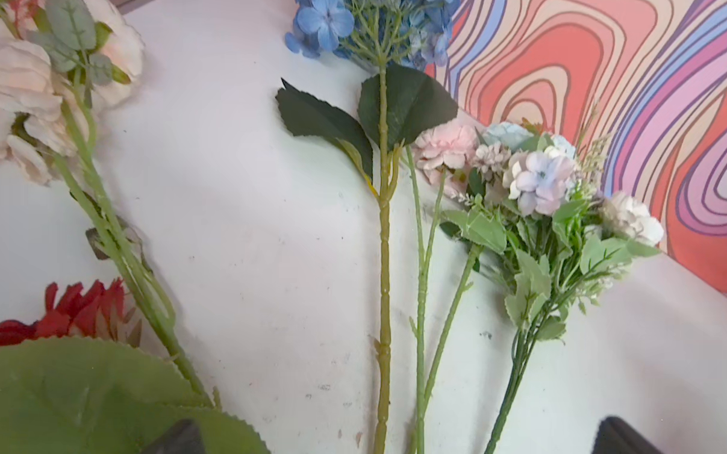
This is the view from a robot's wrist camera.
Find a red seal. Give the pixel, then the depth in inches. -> No red seal in view, so I can't say.
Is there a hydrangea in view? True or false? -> true
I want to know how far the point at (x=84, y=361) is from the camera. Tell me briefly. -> It's about 6.4 inches away.
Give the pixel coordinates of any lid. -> I'd need a view that shows the lid, and this one doesn't.
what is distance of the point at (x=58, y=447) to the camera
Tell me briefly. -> 6.2 inches.
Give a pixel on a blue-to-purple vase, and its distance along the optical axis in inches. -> No blue-to-purple vase in view, so I can't say.
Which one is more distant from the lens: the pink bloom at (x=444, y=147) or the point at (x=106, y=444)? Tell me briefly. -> The pink bloom at (x=444, y=147) is deeper.
